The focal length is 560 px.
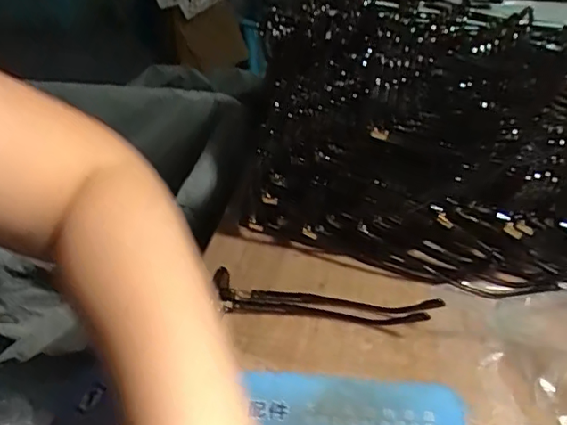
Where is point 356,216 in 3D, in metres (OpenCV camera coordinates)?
(0.054, 0.003, 0.418)

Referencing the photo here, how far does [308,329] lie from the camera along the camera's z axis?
1.231 ft

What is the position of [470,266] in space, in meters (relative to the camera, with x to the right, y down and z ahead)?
(0.136, 0.040, 0.406)

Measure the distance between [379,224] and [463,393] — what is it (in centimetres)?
13.5

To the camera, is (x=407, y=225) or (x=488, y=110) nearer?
(x=407, y=225)

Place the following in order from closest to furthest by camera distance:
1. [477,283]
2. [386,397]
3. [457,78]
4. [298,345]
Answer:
[386,397], [298,345], [477,283], [457,78]

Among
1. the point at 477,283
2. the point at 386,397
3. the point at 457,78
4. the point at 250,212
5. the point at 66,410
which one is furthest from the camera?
the point at 66,410

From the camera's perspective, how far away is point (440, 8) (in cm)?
56.2

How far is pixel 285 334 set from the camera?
374mm

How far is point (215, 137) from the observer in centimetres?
88.4

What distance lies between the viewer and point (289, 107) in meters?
0.426

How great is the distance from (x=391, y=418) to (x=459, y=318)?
99mm

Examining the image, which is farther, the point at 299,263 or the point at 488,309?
the point at 299,263

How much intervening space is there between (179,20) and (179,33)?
7.4 cm

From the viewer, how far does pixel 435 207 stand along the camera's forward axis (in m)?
0.403

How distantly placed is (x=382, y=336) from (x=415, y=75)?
0.668 feet

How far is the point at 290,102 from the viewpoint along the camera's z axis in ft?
1.402

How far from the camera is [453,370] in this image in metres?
0.340

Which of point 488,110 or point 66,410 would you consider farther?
point 66,410

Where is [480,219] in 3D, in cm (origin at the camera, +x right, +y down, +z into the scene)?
(14.4, 0.5, 40.7)

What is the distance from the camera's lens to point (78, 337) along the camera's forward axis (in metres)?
0.670

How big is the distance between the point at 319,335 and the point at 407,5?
1.433ft

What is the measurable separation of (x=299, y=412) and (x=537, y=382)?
14.4 centimetres
